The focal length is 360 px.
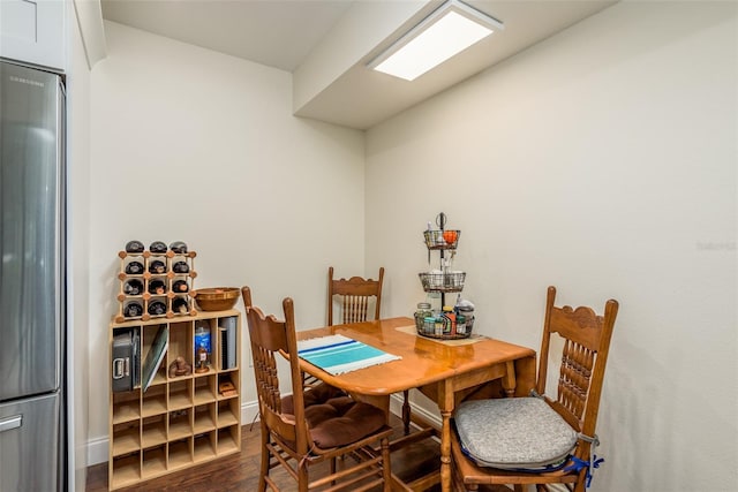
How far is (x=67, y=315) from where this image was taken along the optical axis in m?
1.33

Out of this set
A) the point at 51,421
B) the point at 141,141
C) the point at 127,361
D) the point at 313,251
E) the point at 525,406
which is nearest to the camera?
the point at 51,421

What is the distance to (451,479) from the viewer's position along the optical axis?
1615 millimetres

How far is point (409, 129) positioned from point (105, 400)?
2.71m

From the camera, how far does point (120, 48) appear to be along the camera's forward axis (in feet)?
7.45

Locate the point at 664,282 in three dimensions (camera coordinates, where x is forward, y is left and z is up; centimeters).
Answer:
(146, -119, -15)

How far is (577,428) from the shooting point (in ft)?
4.72

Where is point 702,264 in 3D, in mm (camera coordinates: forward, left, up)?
(1364, -1250, -69)

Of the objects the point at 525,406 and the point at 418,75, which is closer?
the point at 525,406

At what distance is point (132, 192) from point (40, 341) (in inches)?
51.3

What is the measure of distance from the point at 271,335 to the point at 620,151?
1679 millimetres

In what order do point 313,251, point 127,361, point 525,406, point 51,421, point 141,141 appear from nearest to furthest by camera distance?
point 51,421
point 525,406
point 127,361
point 141,141
point 313,251

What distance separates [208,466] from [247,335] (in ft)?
2.73

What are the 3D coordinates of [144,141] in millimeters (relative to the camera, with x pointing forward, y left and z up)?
(2344, 1443, 675)

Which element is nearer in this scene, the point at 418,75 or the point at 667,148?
the point at 667,148

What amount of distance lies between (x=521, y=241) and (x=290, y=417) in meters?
1.47

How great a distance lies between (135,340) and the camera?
2018 mm

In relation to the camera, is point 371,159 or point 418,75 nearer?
point 418,75

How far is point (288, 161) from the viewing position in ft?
9.55

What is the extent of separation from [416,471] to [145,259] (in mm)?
1993

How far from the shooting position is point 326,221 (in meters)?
3.11

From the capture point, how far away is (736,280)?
1.29 meters

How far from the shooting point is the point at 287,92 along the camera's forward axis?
2.91 m
